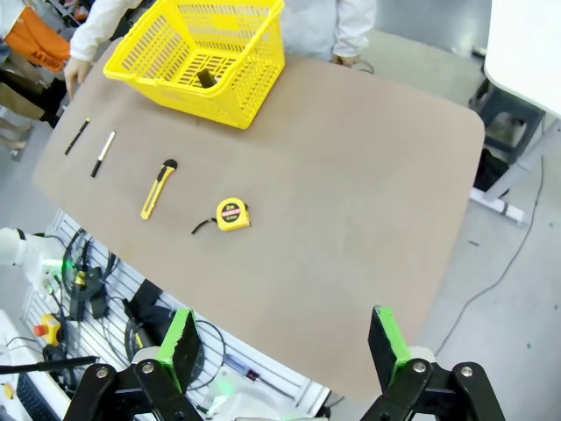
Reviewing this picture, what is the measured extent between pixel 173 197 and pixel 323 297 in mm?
376

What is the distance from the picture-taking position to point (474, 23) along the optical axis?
1.631 meters

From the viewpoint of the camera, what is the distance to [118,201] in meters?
0.699

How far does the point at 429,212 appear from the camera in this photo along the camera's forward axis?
52.2 centimetres

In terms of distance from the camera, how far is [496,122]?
141.2cm

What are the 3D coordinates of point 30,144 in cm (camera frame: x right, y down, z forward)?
(-241.8, -71.7, 233.4)

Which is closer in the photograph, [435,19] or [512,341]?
[512,341]

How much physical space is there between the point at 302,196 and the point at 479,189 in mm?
1185

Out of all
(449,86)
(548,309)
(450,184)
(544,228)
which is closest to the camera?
(450,184)

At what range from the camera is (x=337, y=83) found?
631mm

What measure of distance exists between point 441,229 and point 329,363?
0.989ft

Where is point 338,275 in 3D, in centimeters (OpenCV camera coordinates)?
(9.9, 9.8, 53.5)

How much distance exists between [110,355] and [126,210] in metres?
0.436

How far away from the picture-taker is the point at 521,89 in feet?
1.759

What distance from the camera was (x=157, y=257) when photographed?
2.074 feet

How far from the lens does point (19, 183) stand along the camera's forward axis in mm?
2224

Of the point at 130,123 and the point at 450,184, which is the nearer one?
the point at 450,184

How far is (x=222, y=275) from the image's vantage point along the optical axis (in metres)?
0.587

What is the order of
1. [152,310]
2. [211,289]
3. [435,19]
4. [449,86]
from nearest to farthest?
[211,289] < [152,310] < [449,86] < [435,19]

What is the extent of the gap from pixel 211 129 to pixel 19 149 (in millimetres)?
3013

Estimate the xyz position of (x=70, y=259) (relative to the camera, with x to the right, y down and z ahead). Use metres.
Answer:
(-0.675, 0.130, 0.864)

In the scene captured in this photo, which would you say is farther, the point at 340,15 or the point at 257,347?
the point at 340,15

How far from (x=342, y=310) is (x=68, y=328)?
86.1 centimetres
